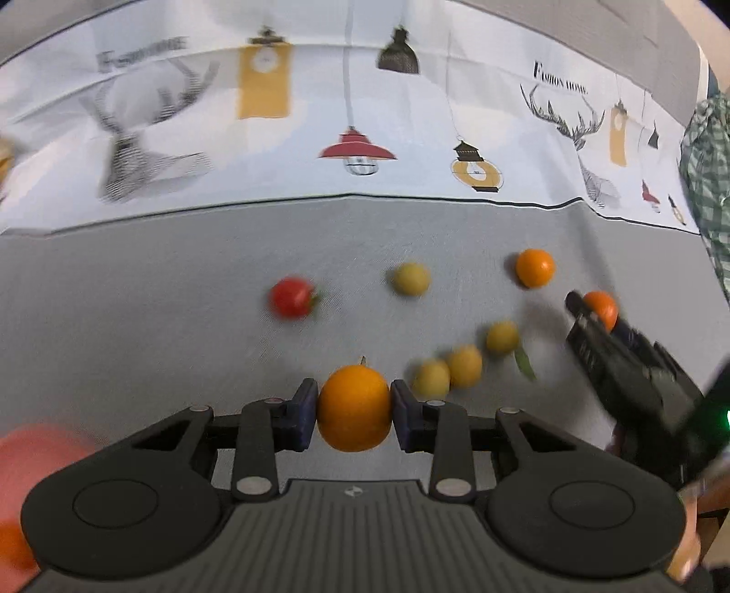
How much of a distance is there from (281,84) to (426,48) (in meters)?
0.195

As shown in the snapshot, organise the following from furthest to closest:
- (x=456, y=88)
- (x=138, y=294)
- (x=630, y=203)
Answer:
(x=630, y=203) → (x=456, y=88) → (x=138, y=294)

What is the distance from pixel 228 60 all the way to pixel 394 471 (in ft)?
1.407

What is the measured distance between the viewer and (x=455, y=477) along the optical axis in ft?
0.206

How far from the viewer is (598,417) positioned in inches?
9.64

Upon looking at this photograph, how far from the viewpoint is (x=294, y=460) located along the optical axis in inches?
7.77

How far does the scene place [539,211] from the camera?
0.348 m

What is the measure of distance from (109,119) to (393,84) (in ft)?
1.172

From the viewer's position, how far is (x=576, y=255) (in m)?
0.326

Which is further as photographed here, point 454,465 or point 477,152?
point 477,152

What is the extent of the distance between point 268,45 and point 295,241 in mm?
248

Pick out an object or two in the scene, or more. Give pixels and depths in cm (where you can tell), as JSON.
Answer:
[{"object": "yellow-orange citrus", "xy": [355, 406], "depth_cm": 12.5}, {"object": "loose orange", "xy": [535, 268], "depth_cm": 28.3}, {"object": "red tomato", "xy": [292, 298], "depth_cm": 23.2}, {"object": "green leaf", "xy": [525, 365], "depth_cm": 25.9}, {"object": "white printed band", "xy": [411, 137]}, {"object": "deeper orange mandarin", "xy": [602, 308], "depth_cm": 22.5}]

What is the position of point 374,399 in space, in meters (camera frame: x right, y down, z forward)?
(0.007, 0.037, 0.128)

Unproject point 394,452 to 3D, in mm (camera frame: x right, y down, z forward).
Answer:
(26, 99, 211)

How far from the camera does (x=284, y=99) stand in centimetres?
33.5

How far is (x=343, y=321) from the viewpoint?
0.250 meters

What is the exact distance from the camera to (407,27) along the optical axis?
319mm

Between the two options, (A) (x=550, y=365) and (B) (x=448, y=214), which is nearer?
(A) (x=550, y=365)
